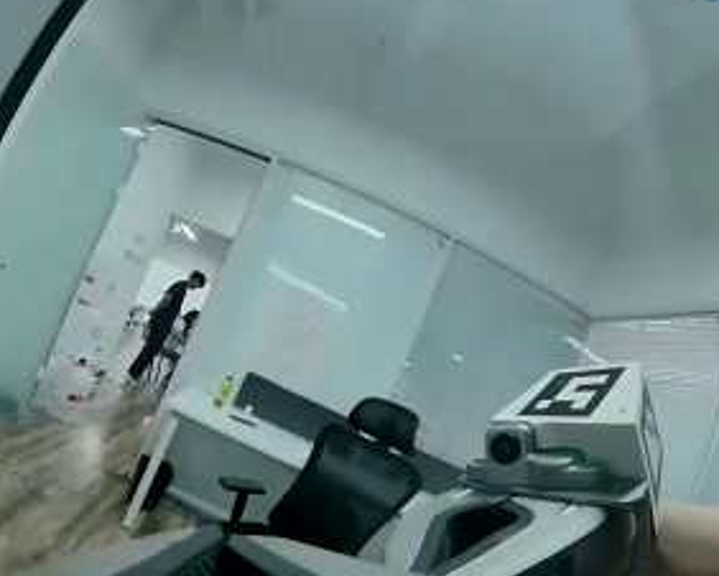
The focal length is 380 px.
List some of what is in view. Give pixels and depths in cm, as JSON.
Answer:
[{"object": "black office chair", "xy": [337, 462], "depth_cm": 164.6}]

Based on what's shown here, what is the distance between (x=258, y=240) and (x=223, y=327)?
2.032 ft

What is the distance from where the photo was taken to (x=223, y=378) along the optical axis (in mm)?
2262

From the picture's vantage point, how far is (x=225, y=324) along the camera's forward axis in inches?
91.67

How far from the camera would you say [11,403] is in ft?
5.667

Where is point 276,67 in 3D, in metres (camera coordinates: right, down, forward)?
(-0.517, -1.652, 2.707)

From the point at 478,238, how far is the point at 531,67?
4.706 ft

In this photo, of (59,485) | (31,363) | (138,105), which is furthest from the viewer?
(138,105)

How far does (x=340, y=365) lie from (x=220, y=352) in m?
0.775

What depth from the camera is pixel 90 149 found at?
6.537ft

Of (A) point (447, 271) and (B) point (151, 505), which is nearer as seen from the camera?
(B) point (151, 505)

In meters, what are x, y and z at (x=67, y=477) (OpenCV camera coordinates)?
(-1.561, 1.054, 1.539)

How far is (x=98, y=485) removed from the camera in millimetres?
1666

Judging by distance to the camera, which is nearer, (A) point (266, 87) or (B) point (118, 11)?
(B) point (118, 11)

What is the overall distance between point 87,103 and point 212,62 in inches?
42.31

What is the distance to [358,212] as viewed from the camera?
2683 millimetres

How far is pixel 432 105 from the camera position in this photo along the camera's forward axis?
2914 millimetres

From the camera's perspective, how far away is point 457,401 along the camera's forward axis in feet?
8.643
